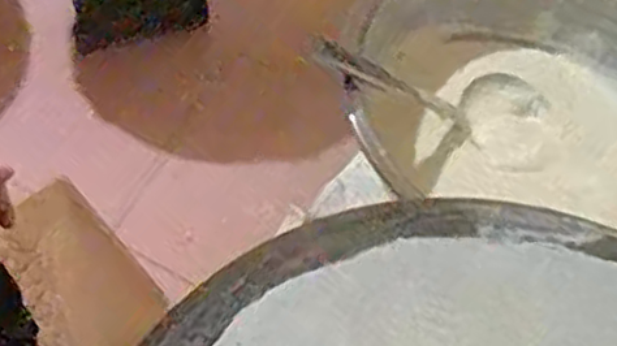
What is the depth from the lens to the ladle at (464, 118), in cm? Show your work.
Opposite edges: (319, 40), (538, 164)
Actual size parallel to the image plane ≈ 27.8 cm
Size in the image = sqrt((538 - 319)^2 + (164 - 40)^2) = 252 px
Focal length ≈ 850 px
Distance from the camera = focal length * actual size / size in the image = 850 * 27.8 / 252 = 93.8 cm
